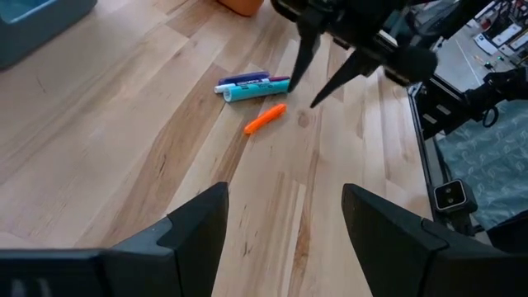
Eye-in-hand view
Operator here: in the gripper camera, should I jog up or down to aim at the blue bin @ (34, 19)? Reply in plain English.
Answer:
It has to go up to point at the blue bin.
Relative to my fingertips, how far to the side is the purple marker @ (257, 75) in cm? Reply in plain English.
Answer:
Close to 2.2cm to the left.
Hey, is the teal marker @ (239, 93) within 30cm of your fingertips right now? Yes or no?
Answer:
yes
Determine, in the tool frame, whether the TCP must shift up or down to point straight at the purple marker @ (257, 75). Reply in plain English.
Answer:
For pointing at the purple marker @ (257, 75), the required vertical shift in gripper coordinates is up.
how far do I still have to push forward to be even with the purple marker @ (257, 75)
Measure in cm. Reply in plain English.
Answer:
30.1cm more.
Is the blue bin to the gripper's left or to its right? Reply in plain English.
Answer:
From what I can see, left.
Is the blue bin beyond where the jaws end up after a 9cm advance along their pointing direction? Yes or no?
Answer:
yes
